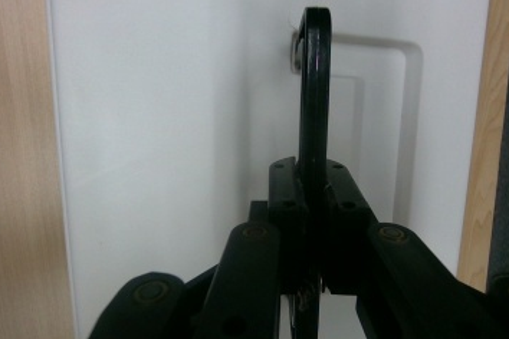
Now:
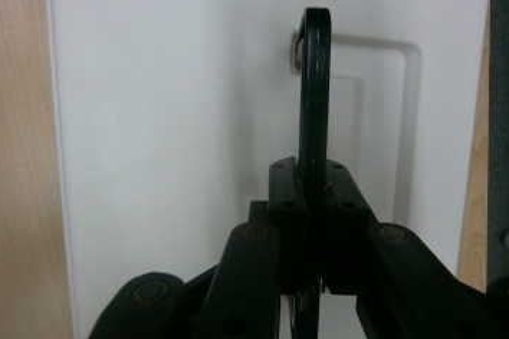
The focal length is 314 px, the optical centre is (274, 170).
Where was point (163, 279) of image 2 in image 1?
on the gripper
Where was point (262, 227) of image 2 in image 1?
on the gripper
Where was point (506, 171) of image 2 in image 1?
[502, 216]
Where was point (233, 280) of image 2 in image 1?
on the gripper
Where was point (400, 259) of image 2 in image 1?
on the gripper
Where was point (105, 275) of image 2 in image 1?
hidden
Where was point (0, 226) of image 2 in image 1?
[0, 277]
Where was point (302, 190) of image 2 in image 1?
on the gripper
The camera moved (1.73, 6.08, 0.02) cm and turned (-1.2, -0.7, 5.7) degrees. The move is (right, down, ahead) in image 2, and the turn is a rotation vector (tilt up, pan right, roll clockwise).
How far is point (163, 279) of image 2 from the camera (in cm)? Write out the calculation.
In image 1: it moves with the camera, so can't triangulate
Estimated depth: about 6.4 cm
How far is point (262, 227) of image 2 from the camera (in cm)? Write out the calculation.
In image 1: it moves with the camera, so can't triangulate
Estimated depth: about 7.9 cm
